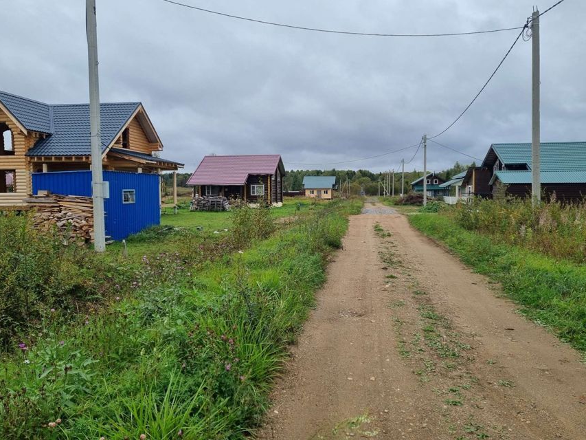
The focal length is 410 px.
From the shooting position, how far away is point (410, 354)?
14.2 ft

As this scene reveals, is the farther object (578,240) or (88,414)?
(578,240)

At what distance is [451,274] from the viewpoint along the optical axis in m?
8.36

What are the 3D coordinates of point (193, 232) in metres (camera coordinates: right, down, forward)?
(-3.81, 0.46, 15.82)

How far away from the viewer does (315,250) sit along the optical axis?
985cm

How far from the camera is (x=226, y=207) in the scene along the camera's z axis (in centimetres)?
3243

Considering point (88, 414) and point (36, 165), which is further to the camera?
point (36, 165)

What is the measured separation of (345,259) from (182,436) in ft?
25.9

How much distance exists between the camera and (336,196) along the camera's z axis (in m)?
71.4

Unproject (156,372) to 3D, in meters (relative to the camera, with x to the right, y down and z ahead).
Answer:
(-1.02, 1.14, 3.09)

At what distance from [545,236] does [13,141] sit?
71.9 feet

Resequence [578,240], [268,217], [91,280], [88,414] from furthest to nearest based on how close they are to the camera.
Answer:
[268,217], [578,240], [91,280], [88,414]

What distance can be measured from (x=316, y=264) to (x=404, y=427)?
17.3ft

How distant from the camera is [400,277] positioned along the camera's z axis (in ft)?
26.5

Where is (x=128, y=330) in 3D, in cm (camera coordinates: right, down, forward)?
(-153, 103, 386)

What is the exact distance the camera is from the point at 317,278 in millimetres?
7517

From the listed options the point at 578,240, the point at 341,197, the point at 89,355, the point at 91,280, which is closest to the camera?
the point at 89,355

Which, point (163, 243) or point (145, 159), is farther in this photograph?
point (145, 159)

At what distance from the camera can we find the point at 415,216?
2400cm

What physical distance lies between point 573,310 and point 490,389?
101 inches

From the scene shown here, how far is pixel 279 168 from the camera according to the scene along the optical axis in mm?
45853

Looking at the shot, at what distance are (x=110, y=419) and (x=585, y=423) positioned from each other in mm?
3422

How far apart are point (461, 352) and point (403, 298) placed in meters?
2.17
